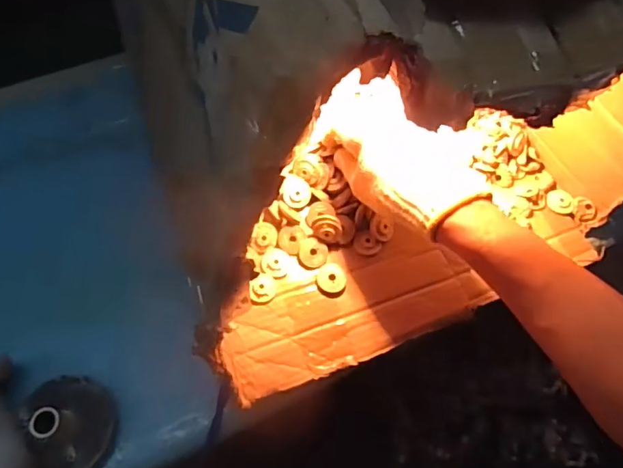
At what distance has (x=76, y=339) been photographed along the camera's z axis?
2.053 feet

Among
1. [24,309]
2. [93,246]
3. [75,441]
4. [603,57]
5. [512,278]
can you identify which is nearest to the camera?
[603,57]

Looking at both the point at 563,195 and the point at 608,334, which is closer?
the point at 608,334

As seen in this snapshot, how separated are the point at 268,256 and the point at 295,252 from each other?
0.085ft

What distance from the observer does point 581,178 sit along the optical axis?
0.52 meters

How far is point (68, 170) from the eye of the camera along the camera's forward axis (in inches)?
25.03

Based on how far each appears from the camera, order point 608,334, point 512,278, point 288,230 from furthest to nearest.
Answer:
1. point 288,230
2. point 512,278
3. point 608,334

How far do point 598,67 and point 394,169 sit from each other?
30.0 centimetres

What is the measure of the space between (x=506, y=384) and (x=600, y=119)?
38.6 cm

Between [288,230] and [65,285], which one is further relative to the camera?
[65,285]

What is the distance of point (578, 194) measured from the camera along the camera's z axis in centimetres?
52.9

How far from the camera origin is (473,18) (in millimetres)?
203

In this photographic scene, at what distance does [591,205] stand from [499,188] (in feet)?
0.28

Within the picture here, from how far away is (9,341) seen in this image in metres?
0.57

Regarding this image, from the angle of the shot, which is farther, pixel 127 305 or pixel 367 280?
pixel 127 305

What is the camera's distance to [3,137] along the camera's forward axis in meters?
0.58

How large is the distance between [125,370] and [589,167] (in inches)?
22.36

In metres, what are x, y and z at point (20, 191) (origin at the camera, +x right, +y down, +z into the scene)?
(-0.343, -0.051, 0.595)

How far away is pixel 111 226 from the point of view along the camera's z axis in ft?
2.19

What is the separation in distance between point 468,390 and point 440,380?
3.9 centimetres

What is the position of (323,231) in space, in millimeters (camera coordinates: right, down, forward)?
(11, -4, 485)

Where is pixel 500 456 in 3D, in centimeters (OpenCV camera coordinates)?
(24.5, 28.7, 71.1)

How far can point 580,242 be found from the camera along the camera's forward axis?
0.52 meters
